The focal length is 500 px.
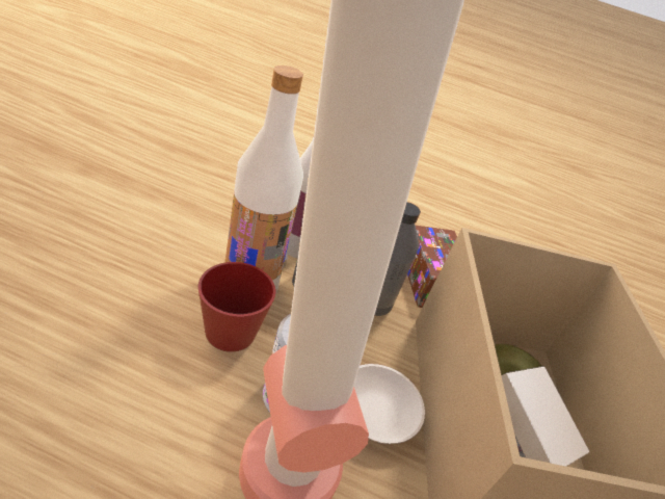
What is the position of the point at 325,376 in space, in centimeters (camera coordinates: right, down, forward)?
(-0.5, 8.9, 35.2)

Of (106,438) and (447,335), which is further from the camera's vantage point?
(447,335)

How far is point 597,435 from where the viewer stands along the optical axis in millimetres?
573

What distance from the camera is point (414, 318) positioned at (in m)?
0.714

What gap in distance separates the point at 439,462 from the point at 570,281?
29.0cm

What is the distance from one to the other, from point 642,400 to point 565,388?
0.137m

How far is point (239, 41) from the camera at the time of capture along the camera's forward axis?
55.77 inches

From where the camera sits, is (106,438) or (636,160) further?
(636,160)

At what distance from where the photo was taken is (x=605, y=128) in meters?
1.577

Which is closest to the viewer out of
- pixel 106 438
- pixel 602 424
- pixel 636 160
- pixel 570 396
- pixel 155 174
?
pixel 106 438

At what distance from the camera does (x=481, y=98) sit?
1523mm

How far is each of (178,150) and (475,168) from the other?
25.31 inches

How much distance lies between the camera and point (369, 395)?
590 millimetres

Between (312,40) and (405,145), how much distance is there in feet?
4.825

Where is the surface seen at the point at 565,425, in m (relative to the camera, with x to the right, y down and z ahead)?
(0.247, 0.186, 0.532)

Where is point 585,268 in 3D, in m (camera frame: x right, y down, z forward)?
(0.313, 0.024, 0.622)

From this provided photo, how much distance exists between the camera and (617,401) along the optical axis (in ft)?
1.817

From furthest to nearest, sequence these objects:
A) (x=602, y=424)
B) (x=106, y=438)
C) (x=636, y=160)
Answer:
(x=636, y=160) → (x=602, y=424) → (x=106, y=438)

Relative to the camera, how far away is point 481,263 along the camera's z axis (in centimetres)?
62.9

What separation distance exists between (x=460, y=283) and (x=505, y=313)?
0.151 metres

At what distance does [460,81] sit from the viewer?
1.601 m
